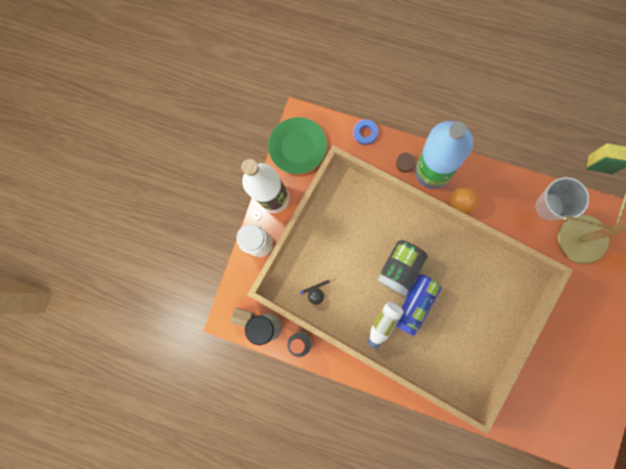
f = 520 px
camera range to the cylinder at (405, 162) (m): 1.24
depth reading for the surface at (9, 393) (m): 2.09
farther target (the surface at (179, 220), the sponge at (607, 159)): surface at (179, 220)
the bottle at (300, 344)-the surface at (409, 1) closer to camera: bottle at (300, 344)
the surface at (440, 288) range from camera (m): 1.17
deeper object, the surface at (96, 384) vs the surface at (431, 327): surface at (96, 384)
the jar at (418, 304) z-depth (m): 1.15
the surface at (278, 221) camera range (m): 1.27
